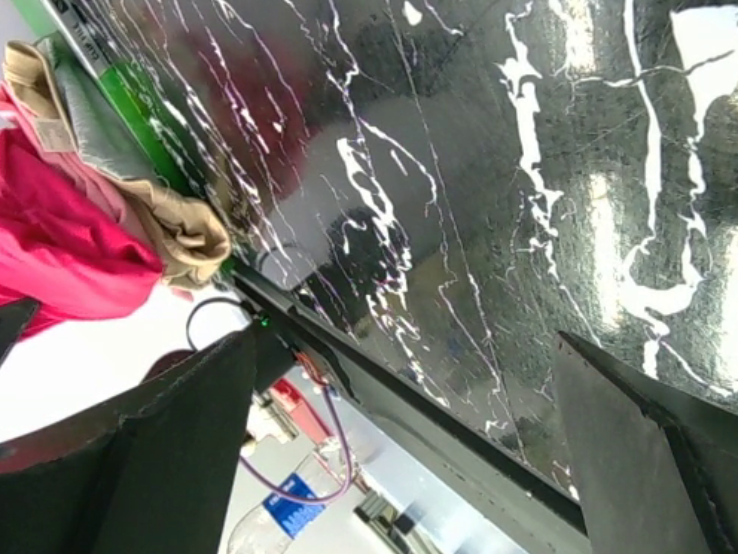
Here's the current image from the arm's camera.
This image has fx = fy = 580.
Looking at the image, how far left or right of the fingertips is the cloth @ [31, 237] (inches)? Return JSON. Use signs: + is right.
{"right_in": -11.7}

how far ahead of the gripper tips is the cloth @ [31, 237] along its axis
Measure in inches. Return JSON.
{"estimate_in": 9.3}

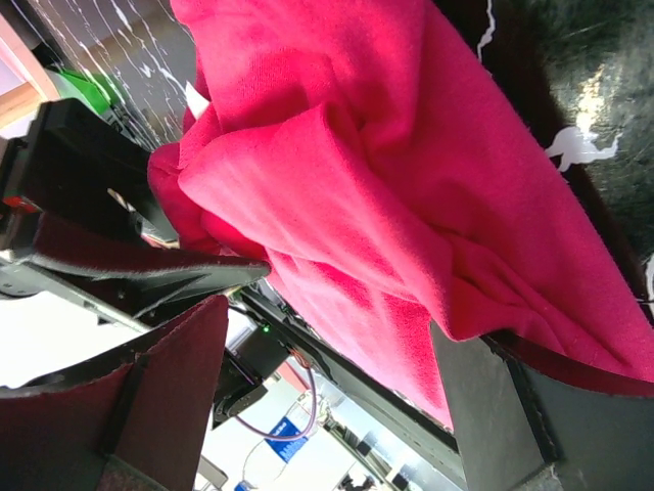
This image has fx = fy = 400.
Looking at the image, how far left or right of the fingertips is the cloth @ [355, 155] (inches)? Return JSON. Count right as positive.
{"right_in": 0.3}

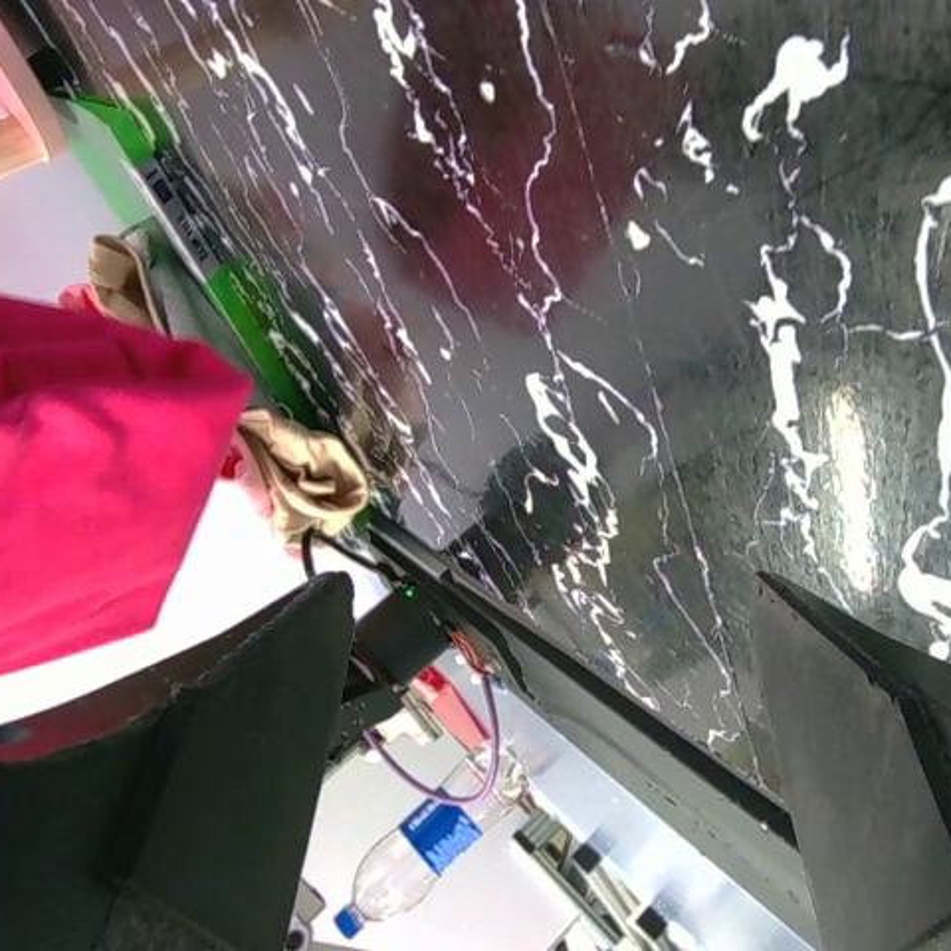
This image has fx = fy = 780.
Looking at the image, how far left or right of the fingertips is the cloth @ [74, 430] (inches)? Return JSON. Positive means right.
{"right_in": -7.3}

